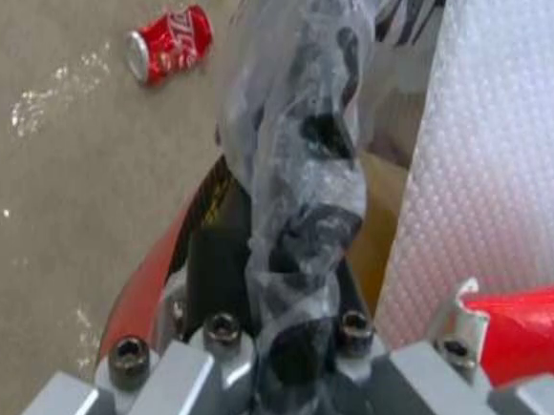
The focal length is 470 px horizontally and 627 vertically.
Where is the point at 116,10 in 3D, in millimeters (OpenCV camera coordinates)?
(-232, -215, 654)

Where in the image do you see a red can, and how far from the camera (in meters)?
[169, 43], 0.641 meters

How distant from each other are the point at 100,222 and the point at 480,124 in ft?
1.531

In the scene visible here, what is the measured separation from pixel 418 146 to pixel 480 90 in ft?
0.059

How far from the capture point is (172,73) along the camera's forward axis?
657 mm

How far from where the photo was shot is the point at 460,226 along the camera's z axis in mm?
136

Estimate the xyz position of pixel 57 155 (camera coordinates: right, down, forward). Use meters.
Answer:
(-0.258, -0.047, 0.525)

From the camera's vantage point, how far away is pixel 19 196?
1.586 ft

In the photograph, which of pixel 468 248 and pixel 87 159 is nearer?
pixel 468 248

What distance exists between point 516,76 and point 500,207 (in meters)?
0.027

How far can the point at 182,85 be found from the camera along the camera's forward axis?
65.9 cm

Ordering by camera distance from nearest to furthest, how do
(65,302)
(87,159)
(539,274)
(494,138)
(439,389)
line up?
(439,389) < (494,138) < (539,274) < (65,302) < (87,159)

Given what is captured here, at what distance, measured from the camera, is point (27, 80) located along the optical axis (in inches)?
21.39

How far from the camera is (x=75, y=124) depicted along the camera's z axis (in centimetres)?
55.2

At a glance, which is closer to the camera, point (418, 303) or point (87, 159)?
point (418, 303)

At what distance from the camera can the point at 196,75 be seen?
0.680 metres

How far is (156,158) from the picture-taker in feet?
1.933

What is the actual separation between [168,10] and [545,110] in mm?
648
